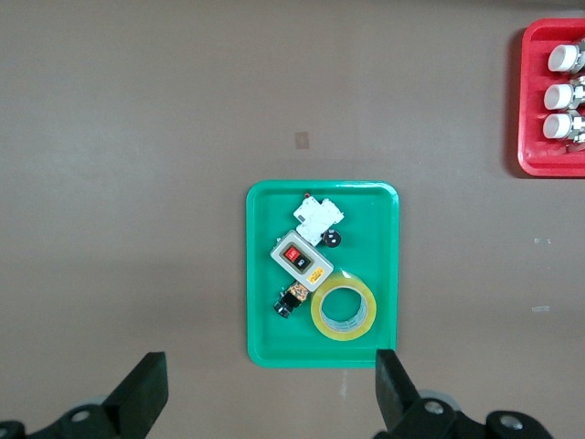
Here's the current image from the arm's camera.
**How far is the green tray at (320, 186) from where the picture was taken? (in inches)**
24.2 inches

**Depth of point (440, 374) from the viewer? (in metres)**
0.661 metres

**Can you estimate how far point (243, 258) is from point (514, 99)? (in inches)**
22.1 inches

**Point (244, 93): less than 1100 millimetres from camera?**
Yes

